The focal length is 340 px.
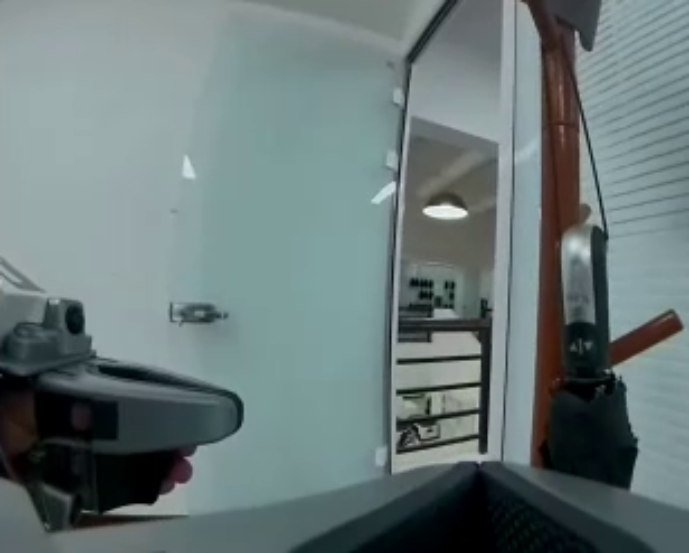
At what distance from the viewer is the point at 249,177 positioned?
55.68 inches

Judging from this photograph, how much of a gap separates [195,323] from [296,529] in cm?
140.9

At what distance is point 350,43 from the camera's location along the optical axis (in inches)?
60.78

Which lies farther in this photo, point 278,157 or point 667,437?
point 278,157

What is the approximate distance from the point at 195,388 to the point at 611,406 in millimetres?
246

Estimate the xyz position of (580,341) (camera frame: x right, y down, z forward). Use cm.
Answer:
(14.5, 4.1, 17.3)

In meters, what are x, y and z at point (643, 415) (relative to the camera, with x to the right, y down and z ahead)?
(0.380, 0.188, 0.304)

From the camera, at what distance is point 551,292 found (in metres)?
0.217

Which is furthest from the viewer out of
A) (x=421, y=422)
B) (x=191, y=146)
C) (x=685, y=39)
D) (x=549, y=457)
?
(x=421, y=422)

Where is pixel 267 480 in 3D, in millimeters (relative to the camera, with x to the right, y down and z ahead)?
(-370, 830, 1350)

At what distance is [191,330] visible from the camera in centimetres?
134.1

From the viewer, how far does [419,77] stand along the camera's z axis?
65.55 inches

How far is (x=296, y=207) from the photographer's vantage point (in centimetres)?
144.4

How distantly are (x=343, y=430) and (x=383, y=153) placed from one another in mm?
1250

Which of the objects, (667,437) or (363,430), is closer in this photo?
(667,437)

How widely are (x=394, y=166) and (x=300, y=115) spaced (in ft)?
1.540

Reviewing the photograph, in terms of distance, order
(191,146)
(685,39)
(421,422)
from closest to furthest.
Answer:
1. (685,39)
2. (191,146)
3. (421,422)

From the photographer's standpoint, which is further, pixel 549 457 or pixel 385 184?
pixel 385 184

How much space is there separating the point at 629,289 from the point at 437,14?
1.428m

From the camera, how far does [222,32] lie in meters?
1.431

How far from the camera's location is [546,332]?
0.217 meters

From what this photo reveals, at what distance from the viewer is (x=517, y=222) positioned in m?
0.628

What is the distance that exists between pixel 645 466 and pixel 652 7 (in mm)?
715
